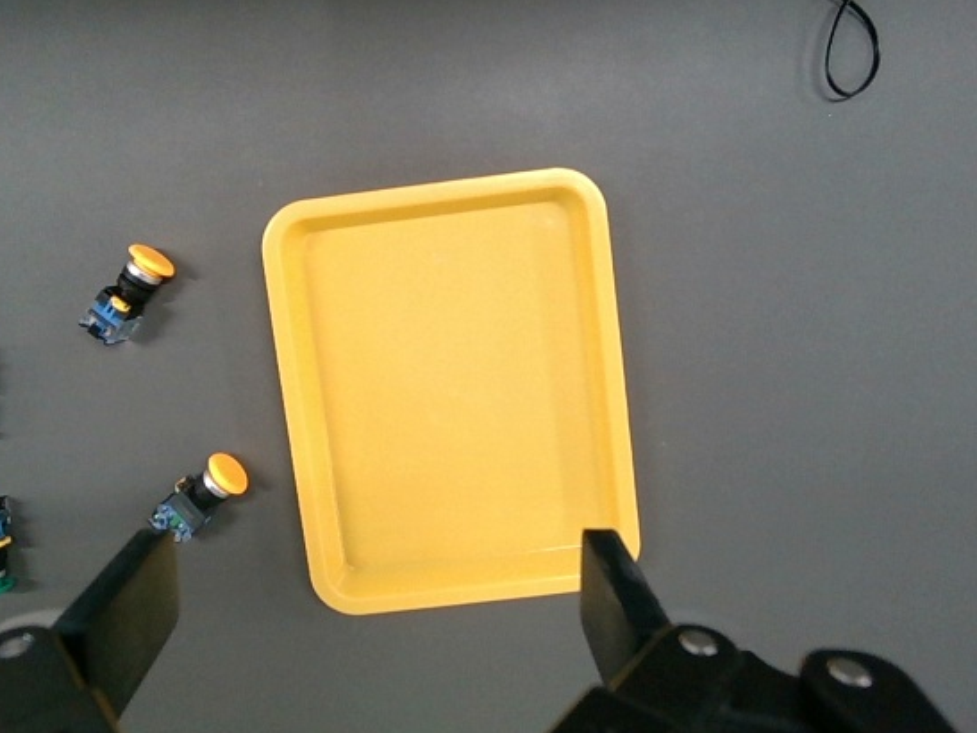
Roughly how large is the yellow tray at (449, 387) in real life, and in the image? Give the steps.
Real span ≈ 33.3 cm
Edge pixels: (428, 185), (480, 600)
Apparent span = sqrt((480 - 428)^2 + (600 - 185)^2) = 418 px
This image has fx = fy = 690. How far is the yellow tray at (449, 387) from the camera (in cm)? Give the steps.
Depth = focal length * real span / apparent span = 690 * 33.3 / 418 = 55.0 cm
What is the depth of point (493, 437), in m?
0.571
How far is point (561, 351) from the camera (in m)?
0.563
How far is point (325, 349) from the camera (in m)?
0.569
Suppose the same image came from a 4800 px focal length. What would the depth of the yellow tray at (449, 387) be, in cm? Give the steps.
Depth = focal length * real span / apparent span = 4800 * 33.3 / 418 = 382.4 cm
